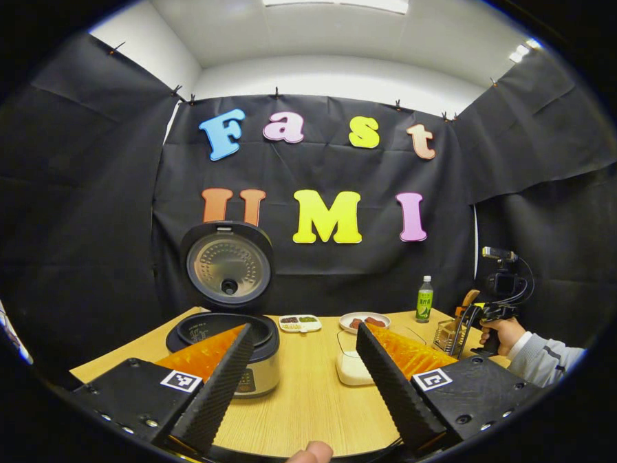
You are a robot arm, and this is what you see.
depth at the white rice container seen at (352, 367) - 40 centimetres.
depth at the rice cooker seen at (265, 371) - 30 centimetres.
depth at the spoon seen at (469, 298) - 43 centimetres.
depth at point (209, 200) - 101 centimetres.
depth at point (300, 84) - 113 centimetres.
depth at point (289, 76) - 113 centimetres.
